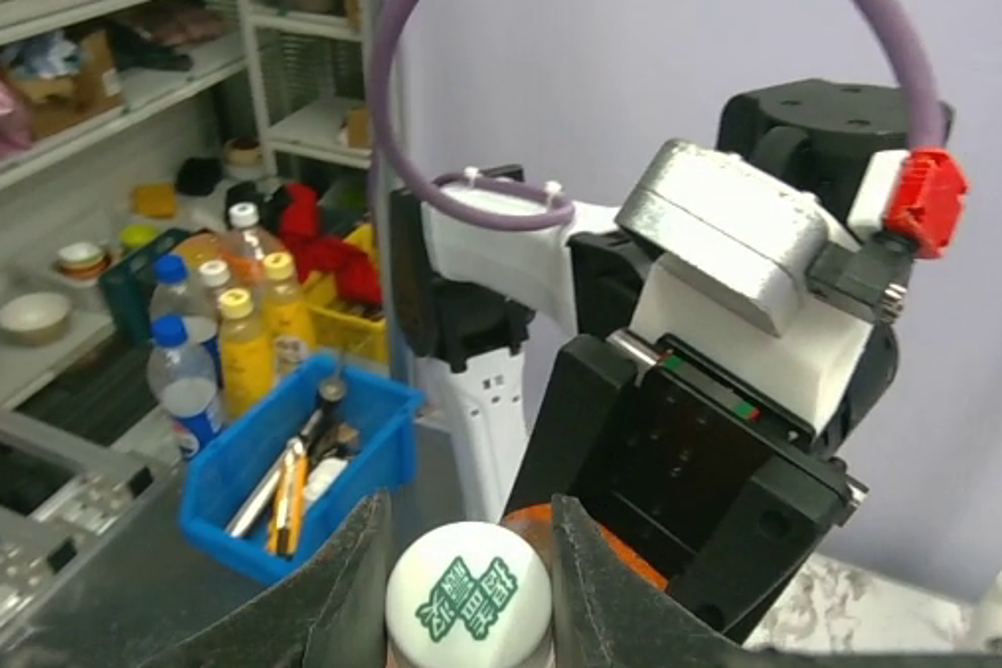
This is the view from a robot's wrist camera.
Someone wants to drag the bottle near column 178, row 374 to the white cap near column 469, row 587. Do they drag it right or left in the picture? Answer: right
Toward the white cap near column 469, row 587, does the bottle need to move up or down in the image? Answer: down
Based on the photo, is the bottle narrow enough to grip with fingers that open to 40 millimeters? Answer: nope
